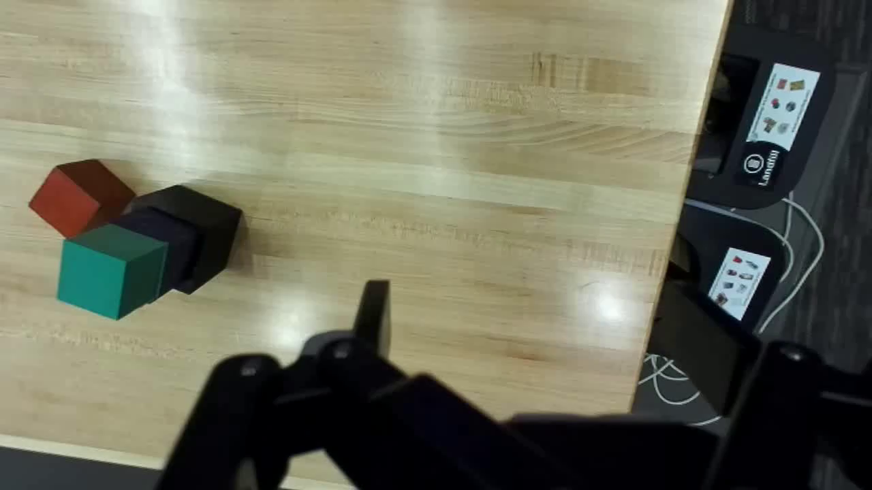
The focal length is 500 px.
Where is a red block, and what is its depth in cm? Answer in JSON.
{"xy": [83, 196], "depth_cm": 43.6}
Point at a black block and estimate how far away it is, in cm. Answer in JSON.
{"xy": [213, 216], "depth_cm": 44.2}
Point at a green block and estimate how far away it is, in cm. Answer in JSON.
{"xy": [113, 257], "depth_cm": 32.8}
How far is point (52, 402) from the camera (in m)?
0.57
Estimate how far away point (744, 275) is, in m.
0.93
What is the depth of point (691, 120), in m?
0.42
